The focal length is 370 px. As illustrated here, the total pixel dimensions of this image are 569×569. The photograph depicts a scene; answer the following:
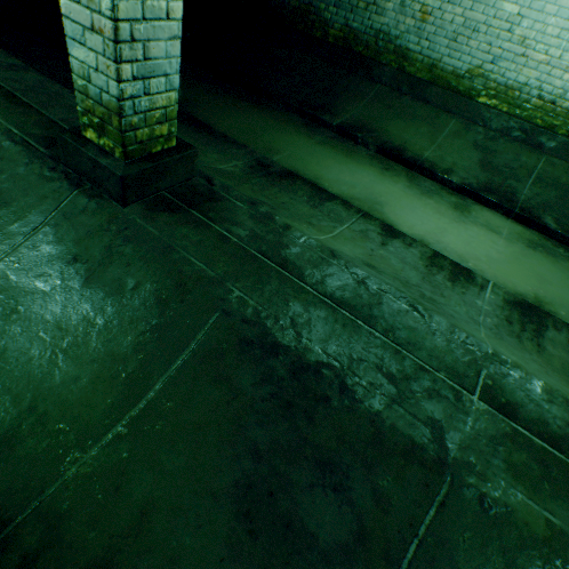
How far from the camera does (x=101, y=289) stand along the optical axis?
1.98 metres

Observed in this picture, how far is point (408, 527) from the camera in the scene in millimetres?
1527

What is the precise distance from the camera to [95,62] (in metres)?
1.84

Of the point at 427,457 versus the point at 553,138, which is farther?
the point at 553,138

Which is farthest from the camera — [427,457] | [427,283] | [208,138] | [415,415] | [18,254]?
[208,138]

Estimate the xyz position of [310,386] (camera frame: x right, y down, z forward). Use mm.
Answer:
(117, 470, 1731)

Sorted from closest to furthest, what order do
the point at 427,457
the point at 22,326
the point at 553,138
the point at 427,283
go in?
the point at 427,457 → the point at 22,326 → the point at 427,283 → the point at 553,138

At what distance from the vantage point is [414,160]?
15.3 feet

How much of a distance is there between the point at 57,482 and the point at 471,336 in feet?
7.06

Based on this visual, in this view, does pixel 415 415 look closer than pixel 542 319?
Yes

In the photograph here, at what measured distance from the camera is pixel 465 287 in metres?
3.03

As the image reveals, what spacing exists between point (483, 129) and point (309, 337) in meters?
4.86

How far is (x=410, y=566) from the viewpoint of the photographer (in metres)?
1.48

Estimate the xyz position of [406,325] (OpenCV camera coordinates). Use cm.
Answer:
(68, 22, 209)

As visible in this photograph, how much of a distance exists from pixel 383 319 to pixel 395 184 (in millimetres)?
2786

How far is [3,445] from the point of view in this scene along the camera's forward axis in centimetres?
154

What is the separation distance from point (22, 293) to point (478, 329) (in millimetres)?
2782

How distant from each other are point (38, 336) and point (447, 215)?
3.96m

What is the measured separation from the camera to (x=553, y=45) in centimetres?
444

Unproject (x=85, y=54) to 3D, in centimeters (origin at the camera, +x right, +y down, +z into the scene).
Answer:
(-106, -123, 185)

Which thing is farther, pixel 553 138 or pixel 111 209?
pixel 553 138

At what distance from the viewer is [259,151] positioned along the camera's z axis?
4167 millimetres

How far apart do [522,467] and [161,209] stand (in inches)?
90.5
